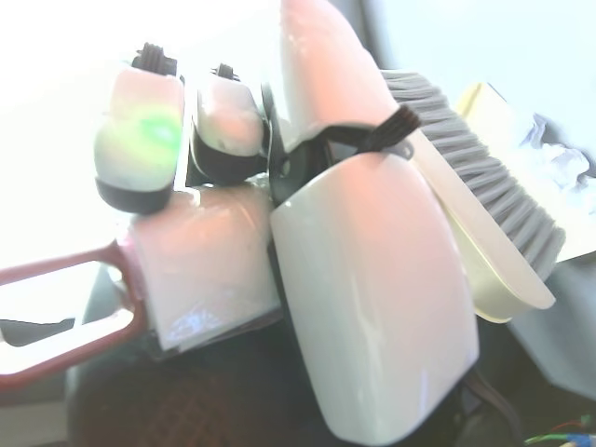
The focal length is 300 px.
From the camera, how far is point (43,314)? Reply in plain English. I'd say 495 millimetres.
